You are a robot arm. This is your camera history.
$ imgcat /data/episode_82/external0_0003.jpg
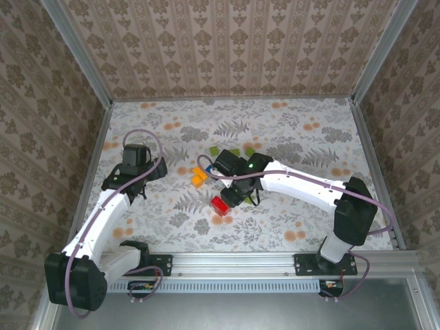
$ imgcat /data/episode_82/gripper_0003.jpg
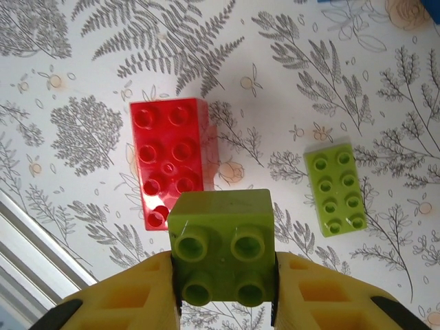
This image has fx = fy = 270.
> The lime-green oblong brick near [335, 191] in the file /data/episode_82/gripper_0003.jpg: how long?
Roughly 0.064 metres.
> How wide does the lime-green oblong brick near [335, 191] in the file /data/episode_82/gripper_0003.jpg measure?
Roughly 0.032 metres.
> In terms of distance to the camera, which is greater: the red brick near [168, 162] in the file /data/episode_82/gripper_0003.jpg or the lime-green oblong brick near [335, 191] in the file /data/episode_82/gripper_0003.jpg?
The lime-green oblong brick.
